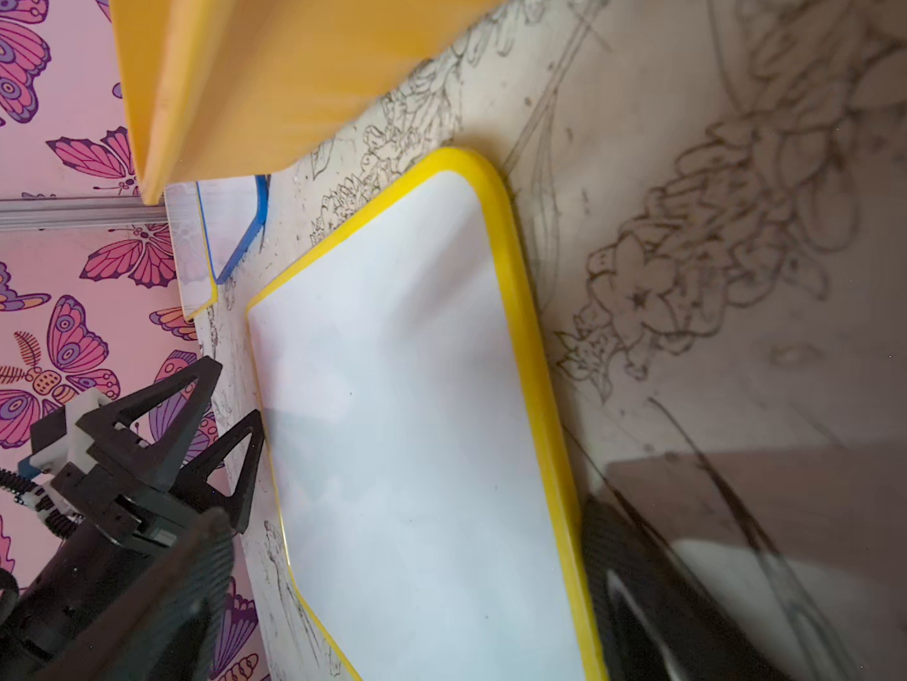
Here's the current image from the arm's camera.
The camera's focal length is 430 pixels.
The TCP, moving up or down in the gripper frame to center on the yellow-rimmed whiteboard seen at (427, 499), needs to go 0.038 meters down.
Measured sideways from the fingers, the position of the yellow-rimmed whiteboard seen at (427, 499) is 0.006 meters right.
